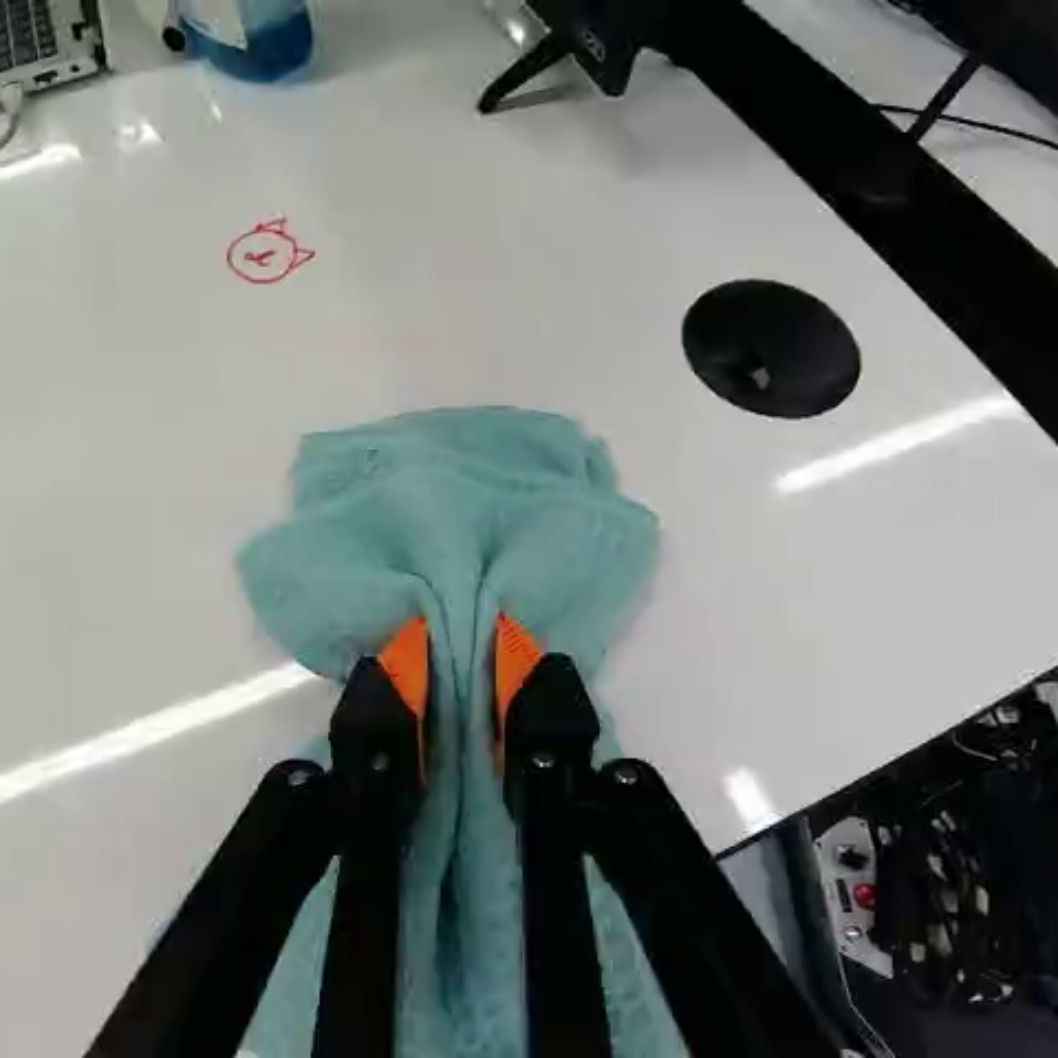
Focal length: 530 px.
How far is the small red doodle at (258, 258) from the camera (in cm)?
32.1
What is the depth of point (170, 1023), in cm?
7.8
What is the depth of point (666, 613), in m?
0.22
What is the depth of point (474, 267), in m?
0.30
